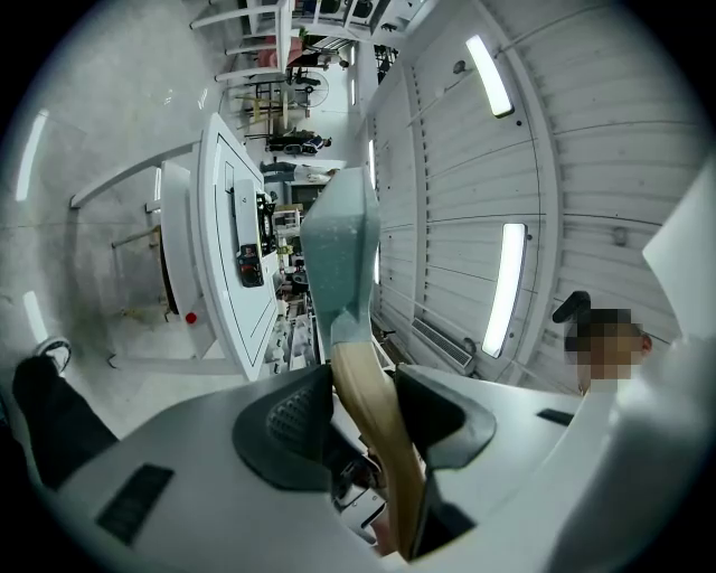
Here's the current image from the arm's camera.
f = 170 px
I'd like the distance from the camera to point (x=506, y=346).
=> Roughly 1.51 m.
Distance from camera: which is greater, point (x=329, y=132) or point (x=455, y=303)?
=> Point (x=329, y=132).
Range to point (x=470, y=298)?
=> Roughly 2.04 m.
Let me know the depth of point (x=401, y=302).
=> Roughly 3.83 m.
